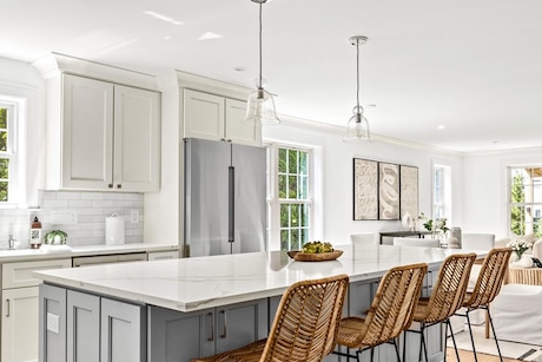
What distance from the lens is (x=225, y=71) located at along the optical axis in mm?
4497

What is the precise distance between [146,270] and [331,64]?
243 cm

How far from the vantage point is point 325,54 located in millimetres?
3954

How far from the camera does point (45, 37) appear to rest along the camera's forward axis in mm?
3694

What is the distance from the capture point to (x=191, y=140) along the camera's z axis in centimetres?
468

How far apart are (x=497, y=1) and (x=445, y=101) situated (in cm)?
268

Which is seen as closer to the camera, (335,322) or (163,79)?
(335,322)

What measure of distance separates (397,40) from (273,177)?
10.2 ft

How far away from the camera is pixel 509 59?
13.2 feet

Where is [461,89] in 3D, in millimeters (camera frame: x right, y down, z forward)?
(1840, -887, 4968)

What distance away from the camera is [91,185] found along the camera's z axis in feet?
14.1

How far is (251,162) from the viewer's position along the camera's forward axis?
5125mm

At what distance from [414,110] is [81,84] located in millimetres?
3590

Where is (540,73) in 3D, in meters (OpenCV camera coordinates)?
(2.33, -0.93, 4.41)

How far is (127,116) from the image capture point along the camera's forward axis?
15.0ft

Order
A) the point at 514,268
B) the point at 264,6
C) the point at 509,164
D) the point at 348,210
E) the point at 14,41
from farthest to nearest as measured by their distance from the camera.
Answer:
the point at 509,164
the point at 348,210
the point at 514,268
the point at 14,41
the point at 264,6

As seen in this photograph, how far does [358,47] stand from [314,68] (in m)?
0.64

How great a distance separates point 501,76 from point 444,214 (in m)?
5.74

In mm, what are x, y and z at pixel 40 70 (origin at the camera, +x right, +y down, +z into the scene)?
(-1835, -880, 4304)

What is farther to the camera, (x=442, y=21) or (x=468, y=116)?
(x=468, y=116)

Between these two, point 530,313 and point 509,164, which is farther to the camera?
point 509,164

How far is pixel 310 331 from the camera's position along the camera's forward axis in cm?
184

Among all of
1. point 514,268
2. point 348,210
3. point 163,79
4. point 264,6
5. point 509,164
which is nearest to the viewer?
point 264,6
